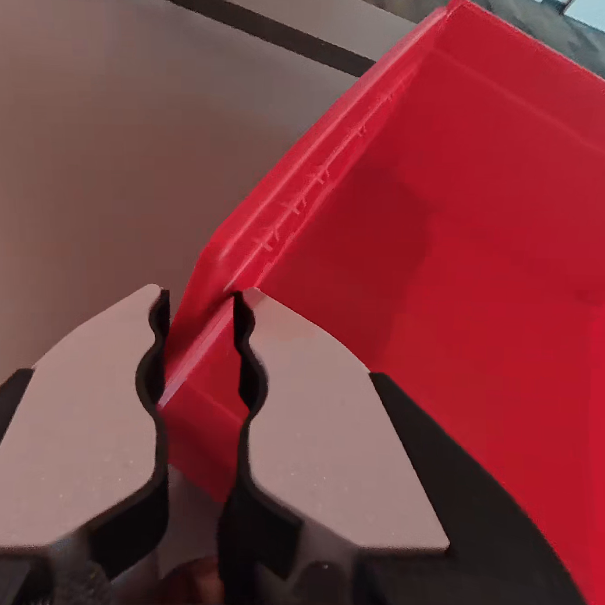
The camera is separated from the empty red bin at pixel (521, 247) by thirty-six centimetres.
The spot at pixel (18, 206) is at a depth of twenty centimetres.
Comparing how far the spot at pixel (36, 299) and the spot at pixel (590, 160) are from the camera, the nearer is the spot at pixel (36, 299).
In this image, the depth of the spot at pixel (337, 369) is roughly ten centimetres.
Measured in 3D, the distance from the empty red bin at pixel (521, 247) to the spot at pixel (18, 206) is thirty-two centimetres.
